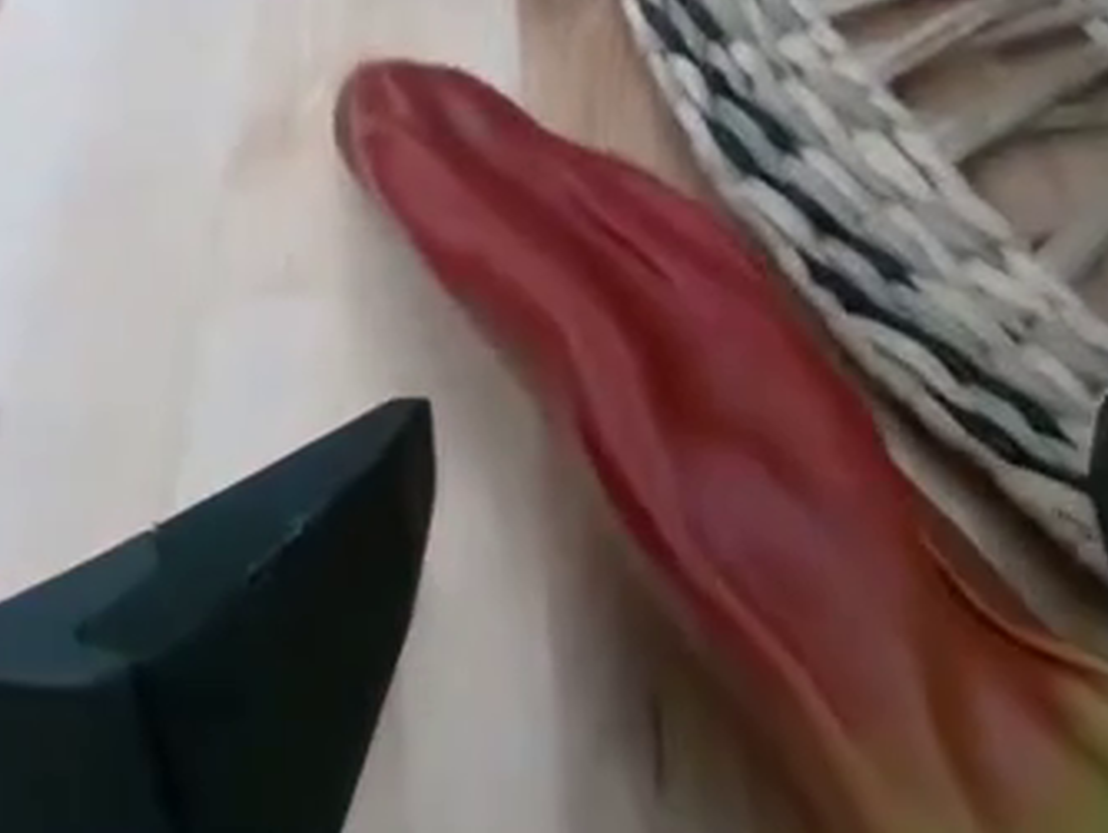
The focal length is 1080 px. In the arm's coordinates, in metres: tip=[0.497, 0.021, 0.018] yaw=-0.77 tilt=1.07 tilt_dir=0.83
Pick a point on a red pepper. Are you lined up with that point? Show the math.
Red pepper: pixel (973, 741)
Spot straight below the gripper: (762, 442)
Gap right in the image ≈ 0.016 m
Gap up in the image ≈ -0.029 m
Image right, in the arm's axes = (cos(yaw), sin(yaw)) = (cos(-0.77), sin(-0.77)) = (0.718, -0.696)
Image up, in the arm's axes = (-sin(yaw), cos(yaw)) = (0.696, 0.718)
Move = gap right × image right + gap up × image up = 0.016 × (0.718, -0.696) + (-0.029) × (0.696, 0.718) = (-0.009, -0.032) m
Goal = tip + move = (0.497, 0.021) + (-0.009, -0.032) = (0.488, -0.011) m
Distance to move = √((-0.009)² + (-0.032)²) = 0.033 m
Lined up (within 0.02 m)? 0.033 ≥ 0.02, so no
